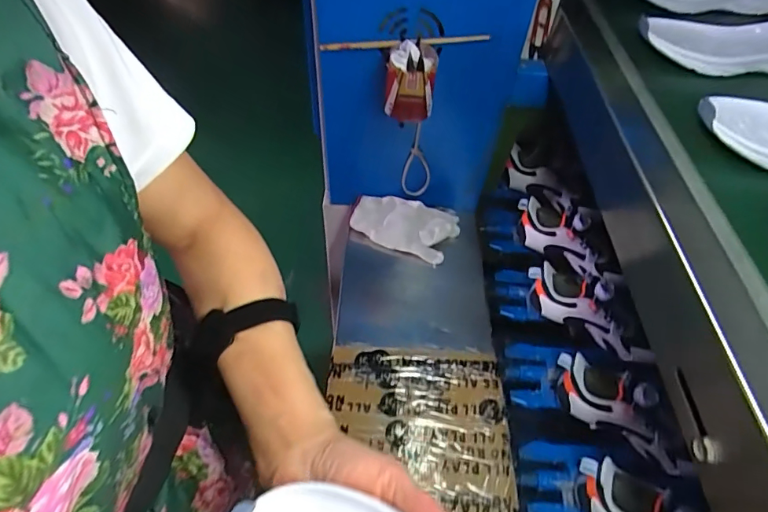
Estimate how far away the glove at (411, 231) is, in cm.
81.2
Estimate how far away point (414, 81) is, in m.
0.593
